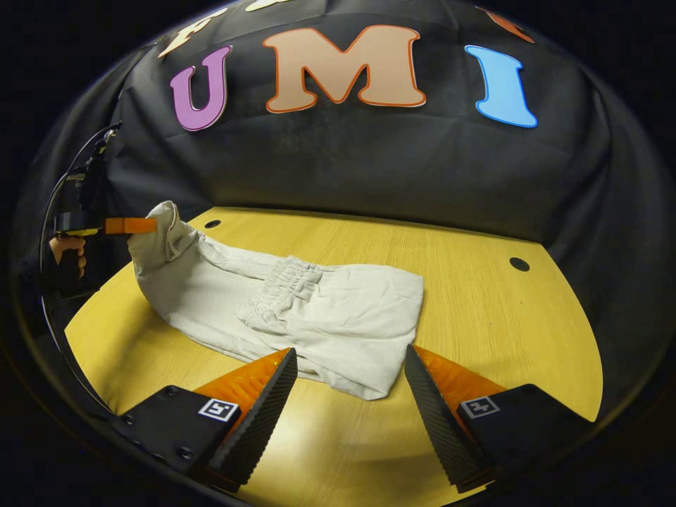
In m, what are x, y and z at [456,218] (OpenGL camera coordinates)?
(0.306, 0.105, -0.520)

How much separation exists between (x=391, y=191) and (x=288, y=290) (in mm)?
380

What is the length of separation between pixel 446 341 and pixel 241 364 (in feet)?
0.915

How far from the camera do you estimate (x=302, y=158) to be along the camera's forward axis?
0.526 metres

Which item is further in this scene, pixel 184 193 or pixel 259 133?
pixel 184 193

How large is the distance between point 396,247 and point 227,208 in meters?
0.666

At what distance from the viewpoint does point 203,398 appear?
0.064 metres

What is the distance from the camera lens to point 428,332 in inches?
11.04

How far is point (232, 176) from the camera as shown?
60.9 centimetres

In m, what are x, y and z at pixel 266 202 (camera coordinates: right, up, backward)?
(-0.224, 0.180, -0.662)

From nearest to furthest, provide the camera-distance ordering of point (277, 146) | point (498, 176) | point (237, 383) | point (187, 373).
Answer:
point (237, 383), point (187, 373), point (498, 176), point (277, 146)

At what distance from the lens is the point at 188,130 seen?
498mm

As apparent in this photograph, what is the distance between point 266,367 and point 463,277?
0.384 metres

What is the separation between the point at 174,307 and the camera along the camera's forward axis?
0.323m

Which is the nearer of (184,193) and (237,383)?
(237,383)

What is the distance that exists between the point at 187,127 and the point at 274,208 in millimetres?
453

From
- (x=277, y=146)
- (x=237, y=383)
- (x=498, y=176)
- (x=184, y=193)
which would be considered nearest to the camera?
(x=237, y=383)

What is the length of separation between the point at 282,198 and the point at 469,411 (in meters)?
0.669

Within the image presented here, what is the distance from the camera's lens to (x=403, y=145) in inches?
17.32

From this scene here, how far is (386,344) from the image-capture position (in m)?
0.246

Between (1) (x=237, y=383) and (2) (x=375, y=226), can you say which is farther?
(2) (x=375, y=226)

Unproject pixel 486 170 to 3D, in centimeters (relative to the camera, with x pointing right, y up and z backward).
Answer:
(33.9, 22.3, -40.3)

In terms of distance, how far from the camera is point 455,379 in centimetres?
9.0
